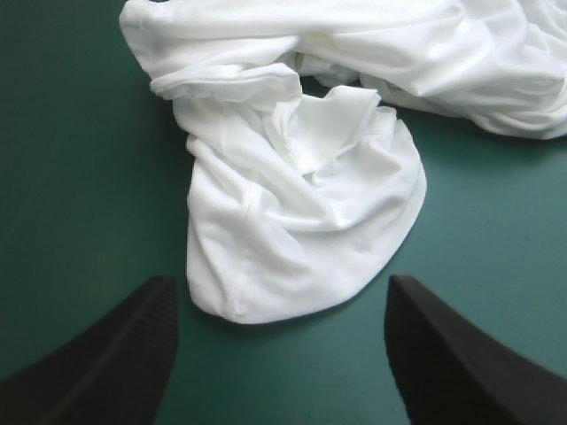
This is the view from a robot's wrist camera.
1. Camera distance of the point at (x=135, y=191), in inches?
The camera sees the point at (x=135, y=191) at a depth of 10.4 inches.
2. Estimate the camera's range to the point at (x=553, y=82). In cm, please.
The point at (x=553, y=82) lies at roughly 25.7 centimetres from the camera.
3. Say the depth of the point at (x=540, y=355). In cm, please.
In this image, the depth of the point at (x=540, y=355) is roughly 19.7 centimetres.
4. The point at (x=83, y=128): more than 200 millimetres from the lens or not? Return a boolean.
true
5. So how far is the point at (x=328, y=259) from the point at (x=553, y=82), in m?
distance from the point at (x=328, y=259) to the point at (x=553, y=82) is roughly 0.171 metres
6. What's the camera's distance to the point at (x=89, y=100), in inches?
The camera is separated from the point at (x=89, y=100) by 12.7 inches.
